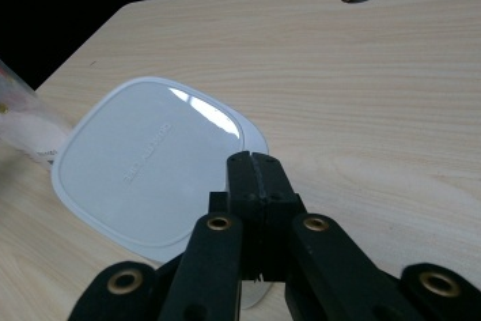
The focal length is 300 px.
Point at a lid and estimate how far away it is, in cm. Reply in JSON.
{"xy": [137, 170], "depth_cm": 14.6}
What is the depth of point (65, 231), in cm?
30.5
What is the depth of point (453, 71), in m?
0.25
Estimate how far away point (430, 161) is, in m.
0.21
